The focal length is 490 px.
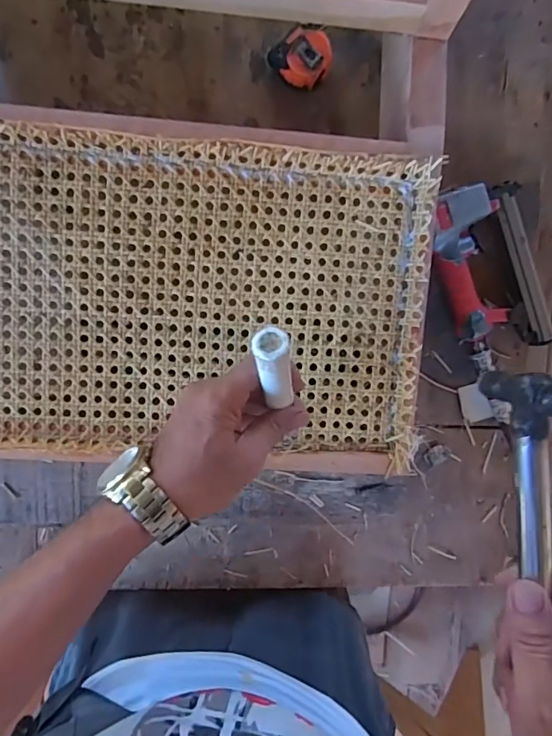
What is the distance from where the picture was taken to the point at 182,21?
1.716ft

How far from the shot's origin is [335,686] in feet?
1.569

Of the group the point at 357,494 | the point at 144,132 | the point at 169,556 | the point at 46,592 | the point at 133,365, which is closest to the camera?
the point at 46,592

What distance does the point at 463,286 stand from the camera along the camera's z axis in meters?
0.546

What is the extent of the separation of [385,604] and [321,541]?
957 millimetres

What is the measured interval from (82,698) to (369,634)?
1189 mm

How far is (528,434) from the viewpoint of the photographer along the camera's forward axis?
272mm

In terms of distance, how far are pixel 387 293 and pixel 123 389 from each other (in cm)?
26.3

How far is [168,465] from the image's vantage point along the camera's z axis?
319mm

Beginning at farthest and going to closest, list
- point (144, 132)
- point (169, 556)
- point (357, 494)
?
1. point (169, 556)
2. point (357, 494)
3. point (144, 132)

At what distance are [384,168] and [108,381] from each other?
0.315 m

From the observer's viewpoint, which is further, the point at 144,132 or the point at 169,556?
the point at 169,556

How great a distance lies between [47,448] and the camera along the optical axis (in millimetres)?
440

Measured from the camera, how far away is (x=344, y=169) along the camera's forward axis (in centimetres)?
43.2

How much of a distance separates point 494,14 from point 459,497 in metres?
0.560

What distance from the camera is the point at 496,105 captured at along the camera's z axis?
1.834 ft

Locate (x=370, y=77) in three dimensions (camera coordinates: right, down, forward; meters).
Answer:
(0.106, -0.326, 0.545)

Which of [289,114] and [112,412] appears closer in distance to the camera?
[112,412]

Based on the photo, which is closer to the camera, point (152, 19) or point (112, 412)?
point (112, 412)

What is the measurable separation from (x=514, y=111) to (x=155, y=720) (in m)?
0.688

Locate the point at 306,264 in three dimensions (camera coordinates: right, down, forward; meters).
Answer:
(0.028, -0.095, 0.446)

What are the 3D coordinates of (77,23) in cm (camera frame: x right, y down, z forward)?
(-21.0, -36.5, 51.5)

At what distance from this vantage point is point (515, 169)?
0.571 meters
